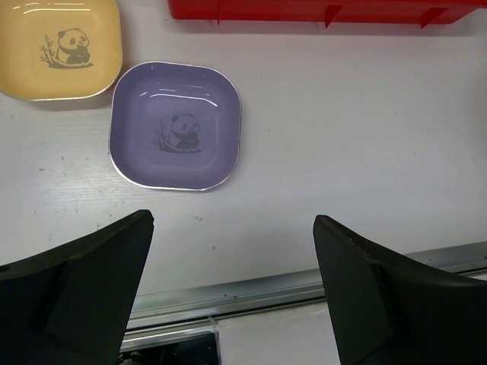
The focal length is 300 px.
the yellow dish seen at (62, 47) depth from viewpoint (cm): 34.9
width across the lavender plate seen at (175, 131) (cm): 14.7
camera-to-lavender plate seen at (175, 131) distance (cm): 36.9
